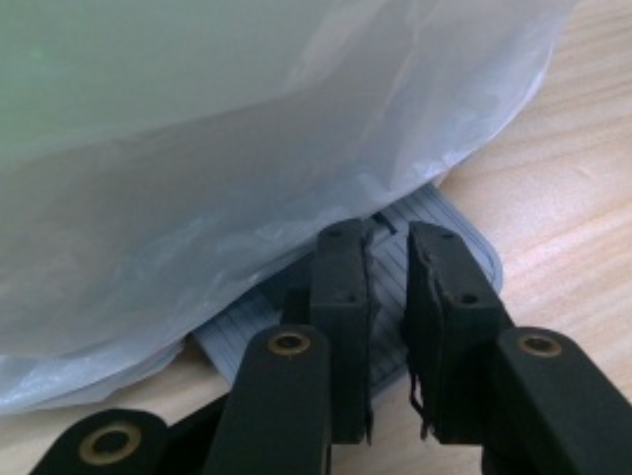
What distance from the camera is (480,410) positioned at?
0.074 meters

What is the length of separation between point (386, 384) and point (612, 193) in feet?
0.317

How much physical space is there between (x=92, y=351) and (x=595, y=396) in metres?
0.077

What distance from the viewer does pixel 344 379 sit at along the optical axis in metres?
0.077

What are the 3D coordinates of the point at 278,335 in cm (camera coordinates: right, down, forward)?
(-0.5, 1.3, 6.9)

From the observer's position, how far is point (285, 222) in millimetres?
90

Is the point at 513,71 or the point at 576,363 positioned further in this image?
the point at 513,71

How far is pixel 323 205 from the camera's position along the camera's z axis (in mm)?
93

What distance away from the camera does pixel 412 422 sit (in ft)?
0.325

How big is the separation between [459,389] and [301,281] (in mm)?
41

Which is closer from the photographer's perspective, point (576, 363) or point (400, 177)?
point (576, 363)

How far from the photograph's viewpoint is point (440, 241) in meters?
0.091

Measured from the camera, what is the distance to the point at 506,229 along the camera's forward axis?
13.8 cm

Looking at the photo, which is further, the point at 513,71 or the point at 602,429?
the point at 513,71

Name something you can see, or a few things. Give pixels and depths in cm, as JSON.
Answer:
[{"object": "grey ribbed pedal", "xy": [388, 292], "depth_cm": 10.1}]

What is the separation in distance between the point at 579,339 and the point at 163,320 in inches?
3.64

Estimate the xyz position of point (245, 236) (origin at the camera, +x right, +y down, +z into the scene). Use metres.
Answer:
(-0.012, 0.000, 0.087)

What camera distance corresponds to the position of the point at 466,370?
73mm
